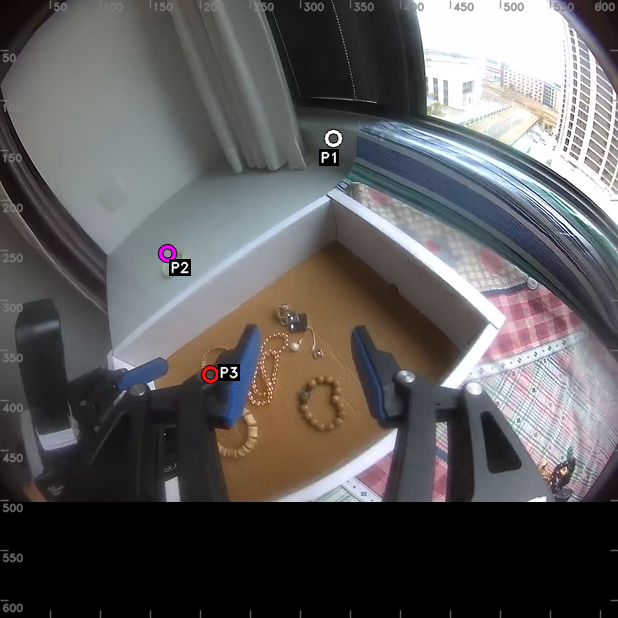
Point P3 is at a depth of 8 cm.
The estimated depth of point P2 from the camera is 55 cm.
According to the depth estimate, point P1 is 55 cm from the camera.
